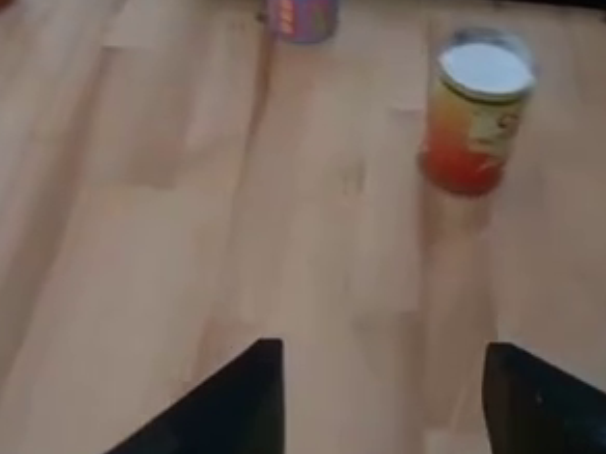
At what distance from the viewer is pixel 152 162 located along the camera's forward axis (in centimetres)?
51.6

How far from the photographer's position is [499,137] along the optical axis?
1.486 feet

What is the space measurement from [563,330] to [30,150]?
0.410 metres

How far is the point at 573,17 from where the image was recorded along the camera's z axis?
63.5cm

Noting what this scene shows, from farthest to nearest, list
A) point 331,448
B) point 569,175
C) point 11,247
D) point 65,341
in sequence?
point 569,175
point 11,247
point 65,341
point 331,448

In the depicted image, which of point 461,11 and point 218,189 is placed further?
point 461,11

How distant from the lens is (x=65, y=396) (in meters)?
0.403

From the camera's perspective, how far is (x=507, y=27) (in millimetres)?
624

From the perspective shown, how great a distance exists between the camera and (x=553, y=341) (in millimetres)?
425

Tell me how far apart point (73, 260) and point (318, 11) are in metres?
0.293

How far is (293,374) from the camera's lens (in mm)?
412

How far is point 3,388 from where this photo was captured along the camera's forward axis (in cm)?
40.6

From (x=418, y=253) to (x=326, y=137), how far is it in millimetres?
128

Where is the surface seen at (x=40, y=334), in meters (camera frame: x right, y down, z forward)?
(-0.165, 0.069, 0.428)

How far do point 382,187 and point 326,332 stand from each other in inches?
5.12

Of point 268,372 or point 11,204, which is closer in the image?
point 268,372

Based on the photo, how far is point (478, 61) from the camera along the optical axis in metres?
0.440

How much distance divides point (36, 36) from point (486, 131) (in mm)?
402

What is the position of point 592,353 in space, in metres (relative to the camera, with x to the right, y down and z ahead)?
(0.187, 0.082, 0.420)

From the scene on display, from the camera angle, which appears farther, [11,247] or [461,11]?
[461,11]

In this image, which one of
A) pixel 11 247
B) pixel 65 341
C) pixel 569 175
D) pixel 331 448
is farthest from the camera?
pixel 569 175

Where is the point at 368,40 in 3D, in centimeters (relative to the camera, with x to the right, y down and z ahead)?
(5.9, -16.6, 60.8)

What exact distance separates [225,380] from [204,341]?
34.4 centimetres
